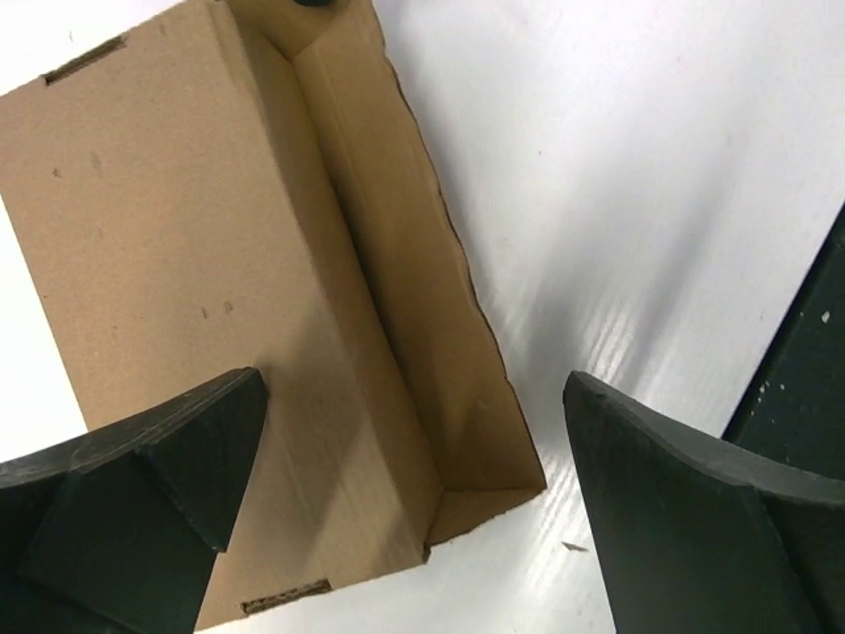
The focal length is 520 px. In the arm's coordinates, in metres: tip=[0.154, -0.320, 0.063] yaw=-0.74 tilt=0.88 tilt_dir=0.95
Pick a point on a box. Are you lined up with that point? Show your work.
Box: at (180, 168)
Spot straight below the gripper: (434, 363)
Offset right in the picture ≈ -0.072 m
Offset up in the picture ≈ 0.062 m
Picture right, in the arm's axes = (cos(yaw), sin(yaw)) = (cos(-0.74), sin(-0.74)) = (0.738, -0.674)
Picture up, in the arm's axes = (-sin(yaw), cos(yaw)) = (0.674, 0.738)
Move = offset right × picture right + offset up × picture up = -0.072 × (0.738, -0.674) + 0.062 × (0.674, 0.738) = (-0.011, 0.094) m
Target = tip + move = (0.154, -0.320) + (-0.011, 0.094) = (0.143, -0.226) m
Distance to move = √((-0.011)² + 0.094²) = 0.095 m
Lined up (within 0.02 m)? 0.095 ≥ 0.02, so no
